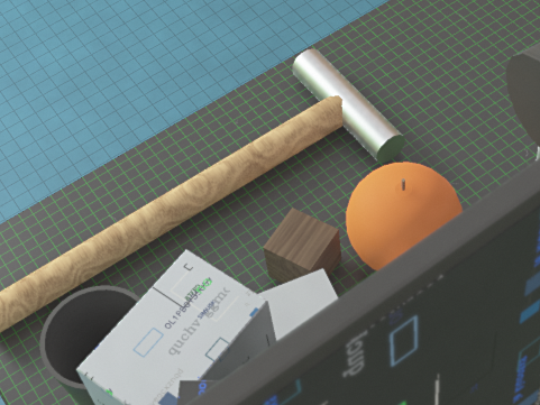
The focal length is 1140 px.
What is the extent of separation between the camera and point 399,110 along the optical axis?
34.82 inches

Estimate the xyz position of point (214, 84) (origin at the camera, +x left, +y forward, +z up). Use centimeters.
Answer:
(8.3, 172.2, 17.8)

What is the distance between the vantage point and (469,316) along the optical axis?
0.340 metres

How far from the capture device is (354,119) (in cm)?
85.4

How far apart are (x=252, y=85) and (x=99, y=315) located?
0.884ft

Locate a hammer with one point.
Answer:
[204,190]

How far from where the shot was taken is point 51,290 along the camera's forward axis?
800mm

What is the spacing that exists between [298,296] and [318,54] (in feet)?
0.777

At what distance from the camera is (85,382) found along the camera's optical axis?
621 millimetres

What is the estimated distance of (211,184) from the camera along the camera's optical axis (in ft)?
2.734

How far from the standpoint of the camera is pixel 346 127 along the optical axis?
2.834 ft

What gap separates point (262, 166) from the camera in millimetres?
846

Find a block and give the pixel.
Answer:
[301,247]

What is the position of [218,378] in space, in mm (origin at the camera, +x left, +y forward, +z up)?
(28, 620, -96)

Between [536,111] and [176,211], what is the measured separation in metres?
0.281
